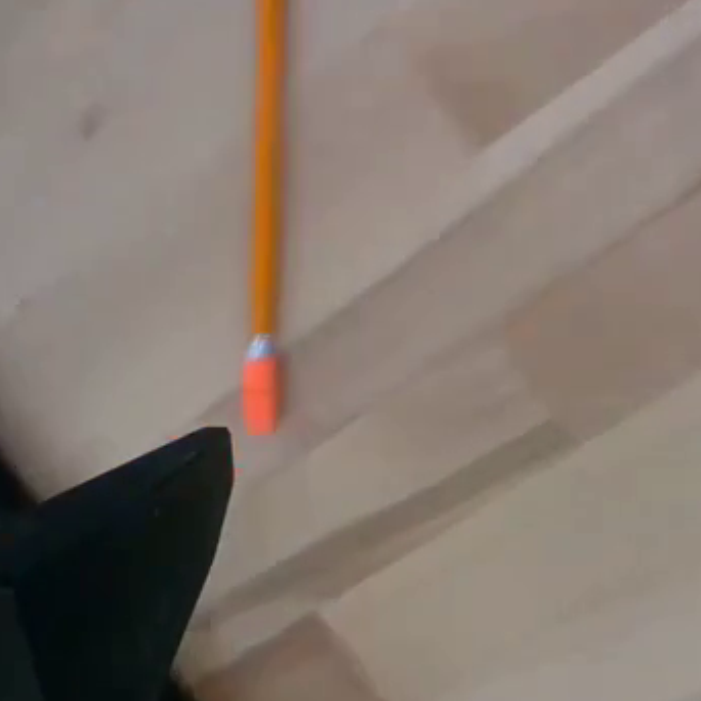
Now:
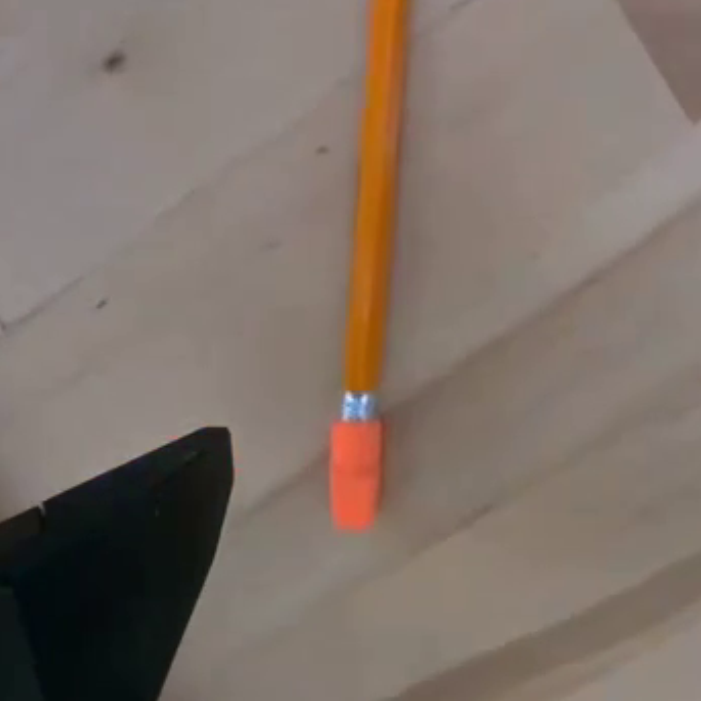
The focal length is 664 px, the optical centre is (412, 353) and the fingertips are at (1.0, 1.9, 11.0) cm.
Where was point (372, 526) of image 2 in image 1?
[275, 430]
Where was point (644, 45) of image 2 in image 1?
[437, 102]
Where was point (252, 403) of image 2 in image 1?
[191, 349]
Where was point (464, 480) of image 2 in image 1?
[337, 397]
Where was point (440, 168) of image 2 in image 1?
[310, 182]
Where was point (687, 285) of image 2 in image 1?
[477, 262]
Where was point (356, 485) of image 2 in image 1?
[262, 402]
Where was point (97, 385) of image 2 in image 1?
[84, 342]
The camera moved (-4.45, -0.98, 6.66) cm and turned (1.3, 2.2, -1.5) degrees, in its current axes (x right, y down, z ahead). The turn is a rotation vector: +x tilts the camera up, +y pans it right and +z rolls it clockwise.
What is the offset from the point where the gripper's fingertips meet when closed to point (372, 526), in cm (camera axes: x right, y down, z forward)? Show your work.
Match in image 1: (275, 430)
Lens distortion: small
With the camera's turn undone = (275, 430) rotated by (-1.3, -2.2, 1.5) degrees = (246, 442)
Shift in x = 246 - 372 = -126 px
Pixels from centre = 246 - 412 = -166 px
Depth = (focal length × move right - pixels from centre × move ahead) / shift = (664 × (-4.45) - (-166) × 6.66) / (-126) = (-2954.8 - (-1105.56)) / (-126) = -1849.24 / (-126) = 14.7 cm
Right of the camera = (x - centre x) × depth / focal length = (372 - 412) × 14.7 / 664 = -0.9 cm
Down from the camera = (y - centre y) × depth / focal length = (526 - 353) × 14.7 / 664 = 3.8 cm
Offset = (right, down, depth) - fingertips = (-0.9, 3.8, 14.7) - (1.0, 1.9, 11.0) = (-1.9, 1.9, 3.7) cm
Between the fingers? no
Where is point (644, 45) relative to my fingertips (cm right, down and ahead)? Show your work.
Match in image 1: (437, 102)
Lens distortion: small
With the camera's turn undone = (437, 102) rotated by (-1.3, -2.2, 1.5) degrees = (418, 120)
Shift in x = 418 - 644 = -226 px
Pixels from centre = 418 - 412 = 6 px
Depth = (focal length × move right - pixels from centre × move ahead) / shift = (664 × (-4.45) - 6 × 6.66) / (-226) = (-2954.8 - 39.96) / (-226) = -2994.76 / (-226) = 13.3 cm
Right of the camera = (x - centre x) × depth / focal length = (644 - 412) × 13.3 / 664 = 4.6 cm
Down from the camera = (y - centre y) × depth / focal length = (45 - 353) × 13.3 / 664 = -6.2 cm
Offset = (right, down, depth) - fingertips = (4.6, -6.2, 13.3) - (1.0, 1.9, 11.0) = (3.6, -8.1, 2.3) cm
Between the fingers? no
